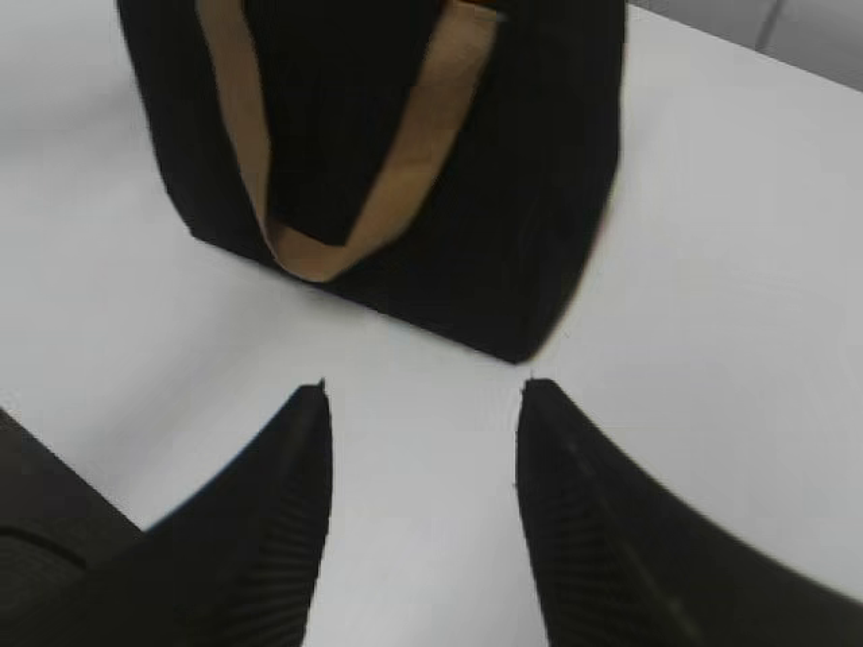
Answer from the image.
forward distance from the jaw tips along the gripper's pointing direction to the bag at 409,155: 8 inches.
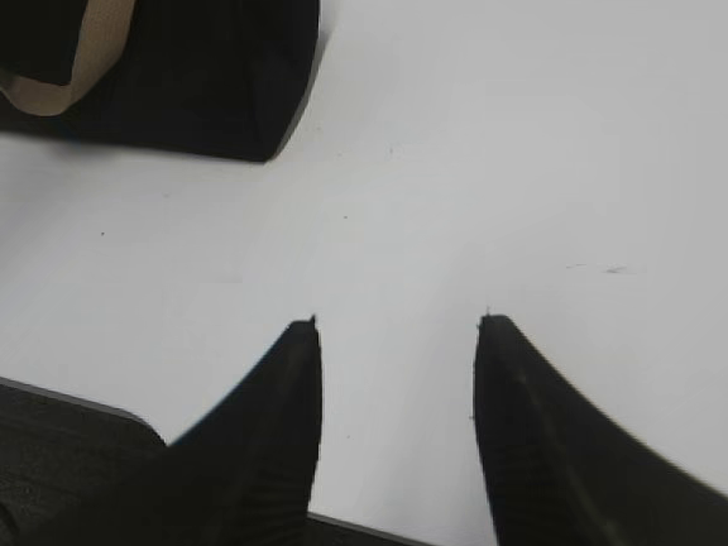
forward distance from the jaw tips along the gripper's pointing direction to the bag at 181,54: 11 inches.
